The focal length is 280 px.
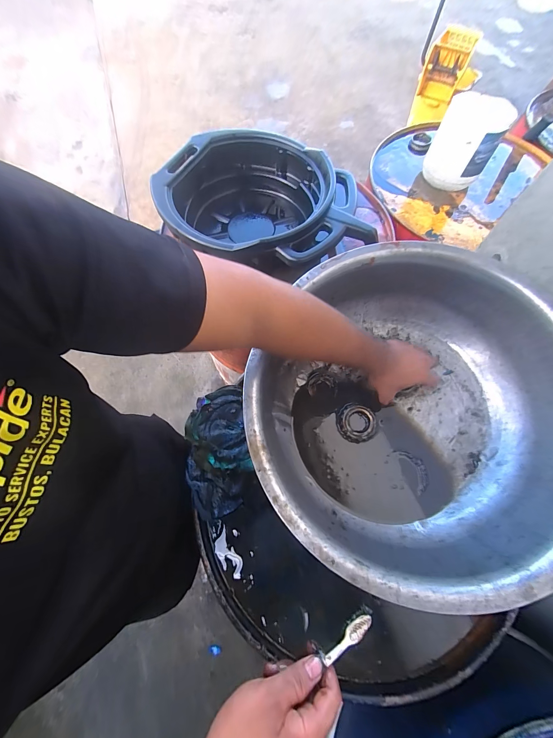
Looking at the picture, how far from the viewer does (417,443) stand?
522 mm

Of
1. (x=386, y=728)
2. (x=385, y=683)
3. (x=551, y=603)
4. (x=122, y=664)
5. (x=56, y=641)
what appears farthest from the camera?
(x=122, y=664)

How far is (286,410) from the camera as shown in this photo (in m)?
0.519

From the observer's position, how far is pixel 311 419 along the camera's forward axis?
534 millimetres

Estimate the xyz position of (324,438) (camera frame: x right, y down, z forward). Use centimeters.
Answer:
(8.9, 12.9, 51.7)

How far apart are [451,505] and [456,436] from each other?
12.3 cm

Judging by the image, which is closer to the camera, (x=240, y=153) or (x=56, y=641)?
(x=56, y=641)

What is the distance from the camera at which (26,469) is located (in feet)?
0.572

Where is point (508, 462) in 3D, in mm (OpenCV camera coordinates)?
(401, 163, 481)

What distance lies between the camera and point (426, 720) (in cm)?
42.6

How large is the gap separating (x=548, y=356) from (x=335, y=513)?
0.429 meters

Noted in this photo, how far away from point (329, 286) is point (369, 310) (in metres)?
0.129

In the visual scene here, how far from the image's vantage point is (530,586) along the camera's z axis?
32.6cm

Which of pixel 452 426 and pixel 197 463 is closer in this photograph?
pixel 197 463

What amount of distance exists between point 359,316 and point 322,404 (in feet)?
0.665

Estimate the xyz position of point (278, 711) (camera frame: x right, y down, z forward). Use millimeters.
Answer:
(2, 284, 230)

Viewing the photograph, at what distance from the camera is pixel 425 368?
1.509 ft

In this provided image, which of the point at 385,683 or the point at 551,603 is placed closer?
the point at 385,683

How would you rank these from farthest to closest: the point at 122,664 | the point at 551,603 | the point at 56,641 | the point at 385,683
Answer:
the point at 122,664, the point at 551,603, the point at 385,683, the point at 56,641

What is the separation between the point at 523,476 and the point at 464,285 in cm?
33.7

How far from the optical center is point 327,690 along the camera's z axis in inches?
10.11

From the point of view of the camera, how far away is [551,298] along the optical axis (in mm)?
444

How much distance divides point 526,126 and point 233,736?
1832mm
